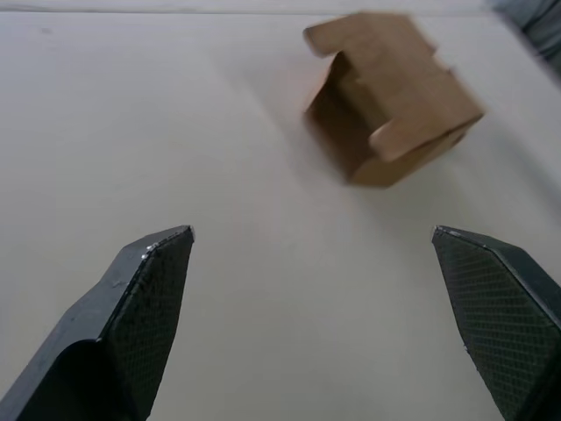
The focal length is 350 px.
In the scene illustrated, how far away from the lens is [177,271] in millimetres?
84

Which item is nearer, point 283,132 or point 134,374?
point 134,374

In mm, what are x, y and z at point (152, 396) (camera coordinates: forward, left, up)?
(69, 26, -38)

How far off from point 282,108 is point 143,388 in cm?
22.4

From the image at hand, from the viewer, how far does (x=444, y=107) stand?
22.0 cm

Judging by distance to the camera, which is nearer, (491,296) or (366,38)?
(491,296)

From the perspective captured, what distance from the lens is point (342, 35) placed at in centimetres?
22.7

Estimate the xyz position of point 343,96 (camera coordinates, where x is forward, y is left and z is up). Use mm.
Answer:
(263, -47, 86)

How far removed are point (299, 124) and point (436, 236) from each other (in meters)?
0.18

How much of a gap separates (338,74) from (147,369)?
0.24 m

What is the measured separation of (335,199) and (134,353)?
0.18 m

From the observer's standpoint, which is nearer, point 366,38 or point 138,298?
point 138,298

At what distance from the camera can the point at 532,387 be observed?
2.37 inches

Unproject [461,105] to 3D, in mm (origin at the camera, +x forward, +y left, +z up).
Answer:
(230, -121, 70)

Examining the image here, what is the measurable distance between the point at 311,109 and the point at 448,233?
0.19 metres

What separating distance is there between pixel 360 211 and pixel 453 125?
7.9 cm

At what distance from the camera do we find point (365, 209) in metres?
0.24

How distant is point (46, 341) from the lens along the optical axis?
0.06m

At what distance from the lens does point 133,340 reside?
6.2 cm

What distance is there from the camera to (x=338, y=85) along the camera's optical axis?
26.0 centimetres

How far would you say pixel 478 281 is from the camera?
78 millimetres
